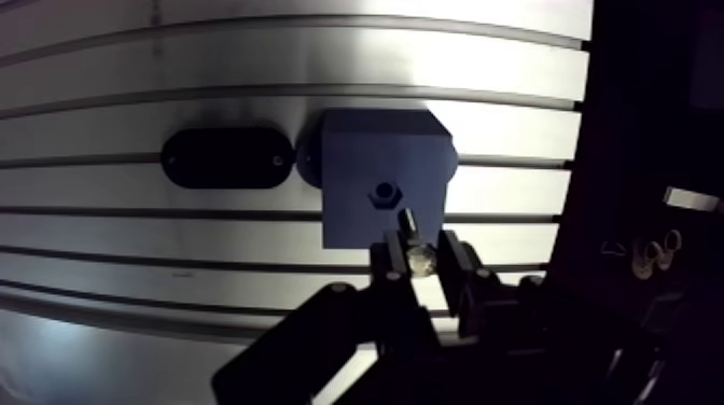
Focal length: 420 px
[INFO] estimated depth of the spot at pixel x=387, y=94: 0.291 meters.
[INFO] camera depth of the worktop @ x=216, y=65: 0.275 meters.
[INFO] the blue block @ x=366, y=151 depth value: 0.231 meters.
